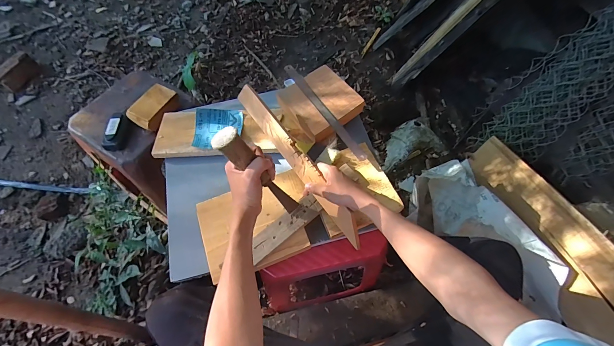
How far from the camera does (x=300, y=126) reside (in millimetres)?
652

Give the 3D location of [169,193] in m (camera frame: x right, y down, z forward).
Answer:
(-0.296, 0.045, 0.617)

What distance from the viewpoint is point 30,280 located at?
3.190 feet

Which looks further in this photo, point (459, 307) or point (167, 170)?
point (167, 170)

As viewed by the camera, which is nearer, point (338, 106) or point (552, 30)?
point (338, 106)

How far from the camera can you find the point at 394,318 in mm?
757

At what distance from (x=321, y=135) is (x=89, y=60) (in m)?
1.472

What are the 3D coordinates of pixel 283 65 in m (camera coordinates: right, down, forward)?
(-0.118, -0.534, 1.419)

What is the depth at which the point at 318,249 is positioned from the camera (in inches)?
22.69

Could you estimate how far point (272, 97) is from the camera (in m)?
0.716

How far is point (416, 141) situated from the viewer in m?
1.127

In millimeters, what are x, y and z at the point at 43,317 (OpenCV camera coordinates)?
(-504, 276, 546)

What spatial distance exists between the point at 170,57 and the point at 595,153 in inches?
70.00

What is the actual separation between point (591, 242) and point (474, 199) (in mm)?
260

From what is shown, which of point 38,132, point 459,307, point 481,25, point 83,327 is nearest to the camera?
point 459,307

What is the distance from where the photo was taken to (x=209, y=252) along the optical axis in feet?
1.721

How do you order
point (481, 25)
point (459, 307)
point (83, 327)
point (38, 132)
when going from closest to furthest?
1. point (459, 307)
2. point (83, 327)
3. point (38, 132)
4. point (481, 25)

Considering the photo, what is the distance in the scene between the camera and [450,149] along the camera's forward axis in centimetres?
115.8

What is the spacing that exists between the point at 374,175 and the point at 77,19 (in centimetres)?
192.9

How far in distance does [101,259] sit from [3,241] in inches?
15.85

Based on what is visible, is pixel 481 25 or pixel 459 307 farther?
pixel 481 25

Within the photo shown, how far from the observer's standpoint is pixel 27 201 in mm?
1111

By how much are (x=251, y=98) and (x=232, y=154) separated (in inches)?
9.35
